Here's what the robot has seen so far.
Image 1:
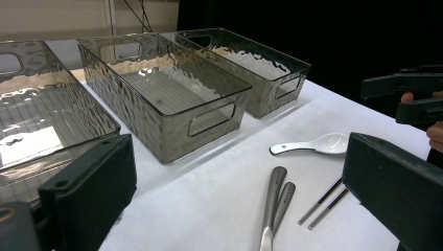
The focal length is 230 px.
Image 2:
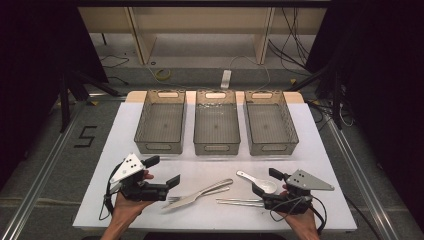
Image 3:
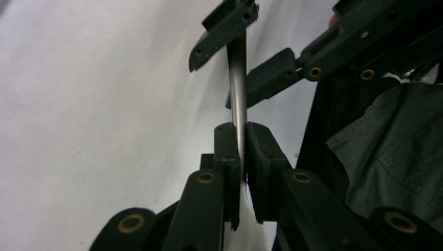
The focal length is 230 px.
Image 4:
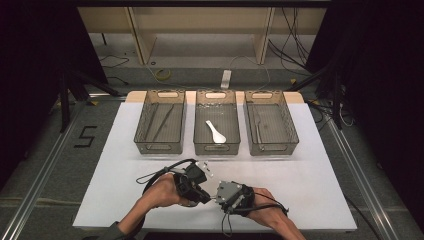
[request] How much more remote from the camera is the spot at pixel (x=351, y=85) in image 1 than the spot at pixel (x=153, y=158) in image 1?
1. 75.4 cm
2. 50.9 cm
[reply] 2. 50.9 cm
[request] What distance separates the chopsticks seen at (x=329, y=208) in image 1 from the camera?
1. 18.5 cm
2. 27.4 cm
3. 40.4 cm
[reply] 2. 27.4 cm
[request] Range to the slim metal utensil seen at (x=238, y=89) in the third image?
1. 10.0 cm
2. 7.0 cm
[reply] 1. 10.0 cm
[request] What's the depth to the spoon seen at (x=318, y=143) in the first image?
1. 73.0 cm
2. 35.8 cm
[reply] 2. 35.8 cm
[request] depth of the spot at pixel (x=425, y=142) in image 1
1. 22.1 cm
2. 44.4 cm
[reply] 2. 44.4 cm
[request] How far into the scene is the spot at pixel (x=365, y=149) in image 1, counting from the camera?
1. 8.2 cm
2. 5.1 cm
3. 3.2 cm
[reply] 1. 8.2 cm
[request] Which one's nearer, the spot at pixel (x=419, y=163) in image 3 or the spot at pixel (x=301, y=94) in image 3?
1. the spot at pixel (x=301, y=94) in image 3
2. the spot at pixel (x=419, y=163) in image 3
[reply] 1. the spot at pixel (x=301, y=94) in image 3
